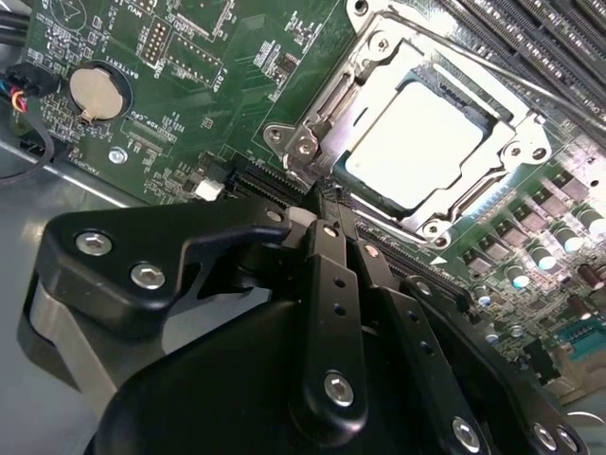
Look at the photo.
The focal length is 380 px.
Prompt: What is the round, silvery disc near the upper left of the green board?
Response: A coin cell battery

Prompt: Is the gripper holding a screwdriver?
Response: No, there's no screwdriver in view

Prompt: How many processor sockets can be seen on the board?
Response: There is one processor socket in view.

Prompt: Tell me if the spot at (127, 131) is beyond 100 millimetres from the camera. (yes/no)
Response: yes

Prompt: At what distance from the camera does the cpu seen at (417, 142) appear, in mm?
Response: 146 millimetres

